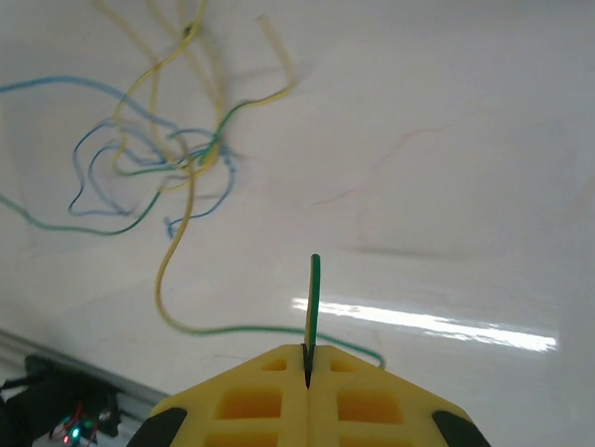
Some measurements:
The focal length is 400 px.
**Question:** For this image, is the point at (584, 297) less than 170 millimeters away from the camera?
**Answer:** no

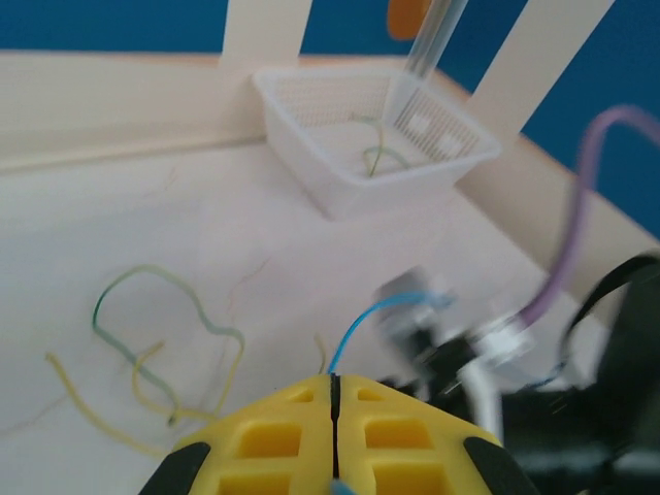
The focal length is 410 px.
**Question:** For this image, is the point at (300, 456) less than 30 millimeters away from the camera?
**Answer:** no

